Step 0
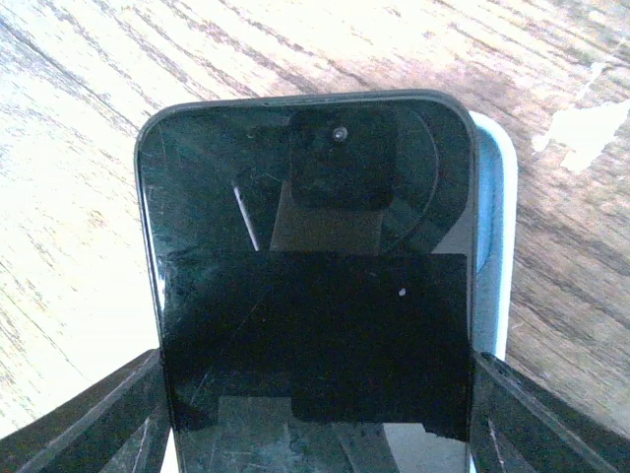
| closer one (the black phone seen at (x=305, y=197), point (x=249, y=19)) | the black phone seen at (x=305, y=197) |
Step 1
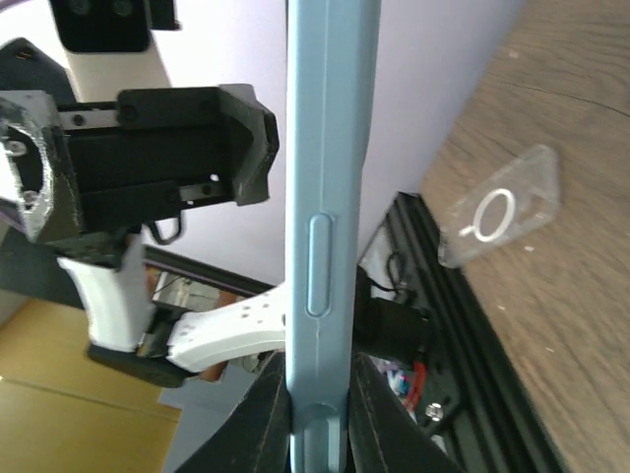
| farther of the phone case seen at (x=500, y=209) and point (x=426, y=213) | point (x=426, y=213) |
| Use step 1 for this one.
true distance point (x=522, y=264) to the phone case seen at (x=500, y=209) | 7.1 cm |
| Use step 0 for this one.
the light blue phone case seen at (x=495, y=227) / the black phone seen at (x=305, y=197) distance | 5.3 cm |
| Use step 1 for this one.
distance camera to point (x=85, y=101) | 20.5 cm |
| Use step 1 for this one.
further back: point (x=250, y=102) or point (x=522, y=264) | point (x=522, y=264) |
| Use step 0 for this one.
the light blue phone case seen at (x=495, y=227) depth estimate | 10.1 cm |
